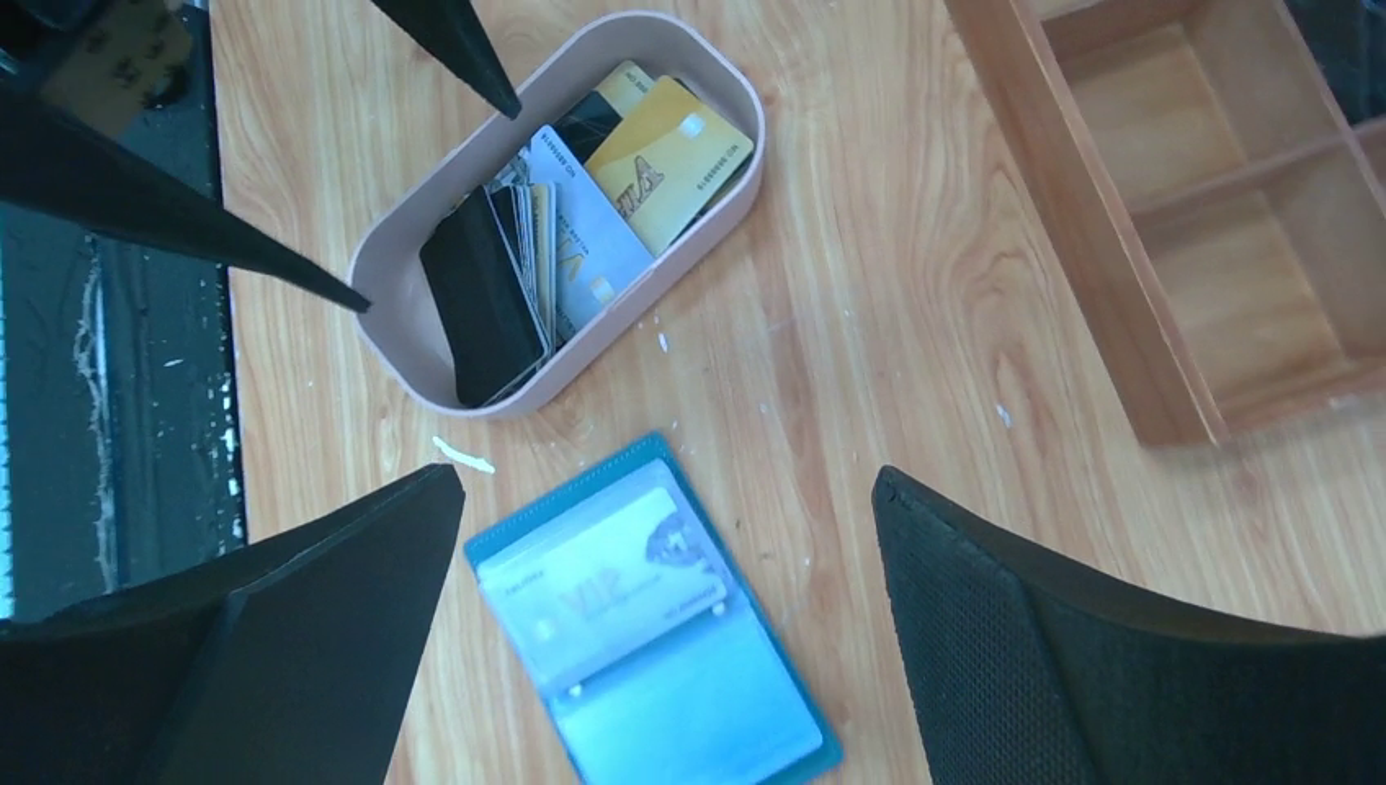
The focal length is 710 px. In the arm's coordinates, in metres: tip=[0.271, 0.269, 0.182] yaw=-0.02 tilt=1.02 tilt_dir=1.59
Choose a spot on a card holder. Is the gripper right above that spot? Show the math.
Card holder: at (690, 712)
Spot straight below the gripper: (701, 490)
Offset right in the image: about -0.005 m
Offset up in the image: about -0.091 m
Image right, in the arm's axes = (cos(yaw), sin(yaw)) = (cos(-0.02), sin(-0.02)) = (1.000, -0.020)
Image up, in the arm's axes = (-sin(yaw), cos(yaw)) = (0.020, 1.000)
Move = offset right * image right + offset up * image up = -0.005 * (1.000, -0.020) + (-0.091) * (0.020, 1.000) = (-0.007, -0.091) m
New position = tip + move = (0.271, 0.269) + (-0.007, -0.091) = (0.264, 0.178) m
Length of the move = sqrt((-0.007)^2 + (-0.091)^2) = 0.091 m
Lined up (within 0.02 m)? 0.091 >= 0.02, so no
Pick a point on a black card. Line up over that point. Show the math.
Black card: at (474, 282)
Spot straight below the gripper: (701, 490)
Offset right in the image: about -0.095 m
Offset up in the image: about 0.088 m
Image right, in the arm's axes = (cos(yaw), sin(yaw)) = (cos(-0.02), sin(-0.02)) = (1.000, -0.020)
Image up, in the arm's axes = (-sin(yaw), cos(yaw)) = (0.020, 1.000)
Move = offset right * image right + offset up * image up = -0.095 * (1.000, -0.020) + 0.088 * (0.020, 1.000) = (-0.093, 0.090) m
New position = tip + move = (0.271, 0.269) + (-0.093, 0.090) = (0.178, 0.359) m
Length of the move = sqrt((-0.093)^2 + 0.090^2) = 0.129 m
Lined up already (within 0.02 m)? 0.129 >= 0.02, so no
